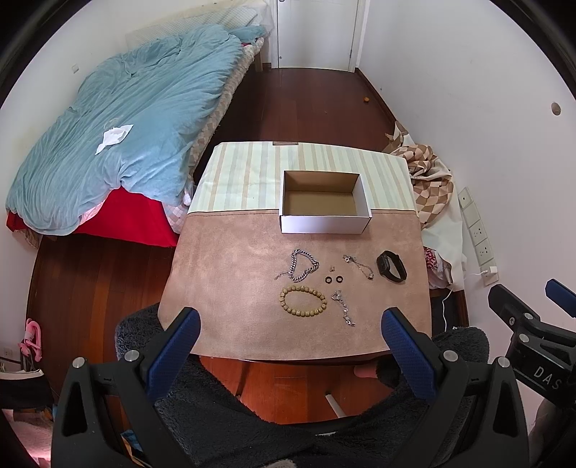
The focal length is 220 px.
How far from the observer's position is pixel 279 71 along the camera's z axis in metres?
1.833

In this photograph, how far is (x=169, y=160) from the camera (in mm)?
473

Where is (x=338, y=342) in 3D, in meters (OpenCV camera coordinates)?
(0.091, 0.184, 0.377)

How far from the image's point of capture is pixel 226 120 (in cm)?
138.2

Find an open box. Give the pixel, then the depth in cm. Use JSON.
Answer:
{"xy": [325, 202], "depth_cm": 50.9}

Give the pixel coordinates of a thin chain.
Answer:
(362, 267)

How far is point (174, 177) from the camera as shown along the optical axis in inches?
19.68

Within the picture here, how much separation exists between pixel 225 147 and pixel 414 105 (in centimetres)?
123.4

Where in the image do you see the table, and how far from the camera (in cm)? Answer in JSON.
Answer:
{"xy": [223, 281], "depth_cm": 42.7}

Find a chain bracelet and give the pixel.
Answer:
(301, 266)

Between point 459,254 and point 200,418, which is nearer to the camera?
point 200,418

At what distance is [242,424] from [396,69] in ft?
6.560

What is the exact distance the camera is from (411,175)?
87.6 centimetres

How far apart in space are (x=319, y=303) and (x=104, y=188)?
2.027 feet

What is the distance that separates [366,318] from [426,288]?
6.53 inches

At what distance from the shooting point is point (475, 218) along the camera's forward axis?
69.2 centimetres

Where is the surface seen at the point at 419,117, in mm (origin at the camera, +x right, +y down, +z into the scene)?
(801, -780, 1025)

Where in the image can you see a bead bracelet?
[303, 301]

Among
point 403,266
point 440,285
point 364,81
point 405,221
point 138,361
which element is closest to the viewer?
point 138,361

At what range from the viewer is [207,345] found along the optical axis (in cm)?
36.8

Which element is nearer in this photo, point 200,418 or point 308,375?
point 200,418

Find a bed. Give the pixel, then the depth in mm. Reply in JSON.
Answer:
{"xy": [119, 144], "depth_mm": 402}

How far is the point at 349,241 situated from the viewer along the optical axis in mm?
469
